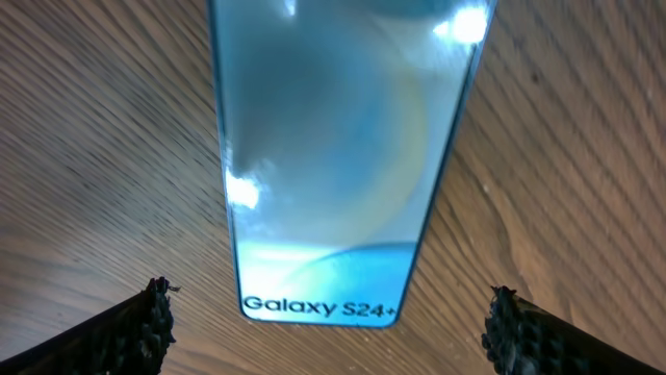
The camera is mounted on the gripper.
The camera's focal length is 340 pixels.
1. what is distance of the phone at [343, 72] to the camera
3.9 inches
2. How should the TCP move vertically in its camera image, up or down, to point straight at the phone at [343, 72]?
Up
